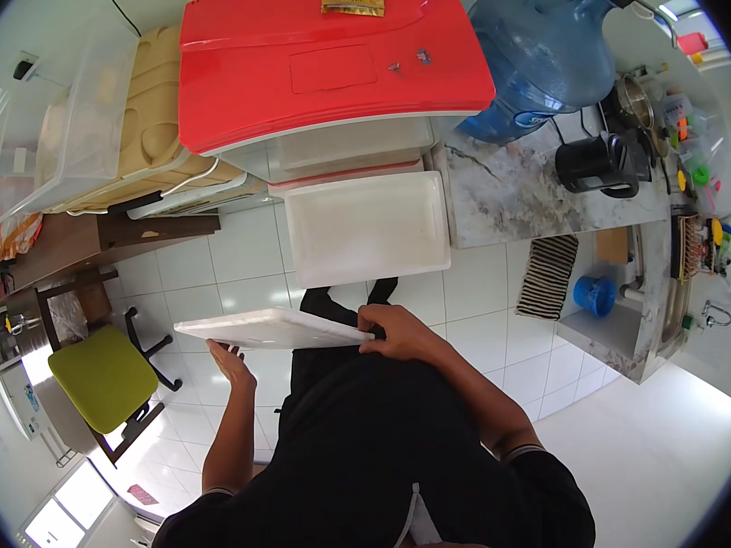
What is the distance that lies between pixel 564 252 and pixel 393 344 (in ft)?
4.950

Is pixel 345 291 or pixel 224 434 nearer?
pixel 224 434

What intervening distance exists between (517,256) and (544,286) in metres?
0.288

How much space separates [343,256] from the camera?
78.6 centimetres

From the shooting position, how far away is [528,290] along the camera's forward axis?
1420mm

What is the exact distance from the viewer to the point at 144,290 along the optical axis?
131.8 cm

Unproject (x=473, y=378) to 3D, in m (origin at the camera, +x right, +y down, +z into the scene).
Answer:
(0.178, 0.172, 0.415)

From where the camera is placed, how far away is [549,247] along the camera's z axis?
136.8cm

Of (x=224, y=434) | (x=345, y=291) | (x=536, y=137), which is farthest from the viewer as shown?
(x=345, y=291)

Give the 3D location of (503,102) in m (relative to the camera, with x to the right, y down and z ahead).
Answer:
(0.254, -0.304, 0.394)

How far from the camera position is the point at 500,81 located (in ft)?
1.188

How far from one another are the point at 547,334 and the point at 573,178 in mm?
1278

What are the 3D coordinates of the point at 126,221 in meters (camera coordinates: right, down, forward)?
(-0.694, -0.147, 0.586)

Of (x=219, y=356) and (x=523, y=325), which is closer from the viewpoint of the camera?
(x=219, y=356)

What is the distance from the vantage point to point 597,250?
134.7 centimetres

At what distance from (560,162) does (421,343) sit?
1.962 ft

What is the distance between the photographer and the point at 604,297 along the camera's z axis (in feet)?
4.074

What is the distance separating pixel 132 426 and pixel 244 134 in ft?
5.659

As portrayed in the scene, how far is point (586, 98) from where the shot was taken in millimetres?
282

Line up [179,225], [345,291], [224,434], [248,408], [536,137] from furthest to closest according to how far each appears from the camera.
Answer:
[345,291]
[179,225]
[536,137]
[248,408]
[224,434]

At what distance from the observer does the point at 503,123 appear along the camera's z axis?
0.455 metres

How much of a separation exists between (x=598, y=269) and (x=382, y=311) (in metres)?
1.698

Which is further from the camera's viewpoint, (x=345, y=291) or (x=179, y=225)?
(x=345, y=291)
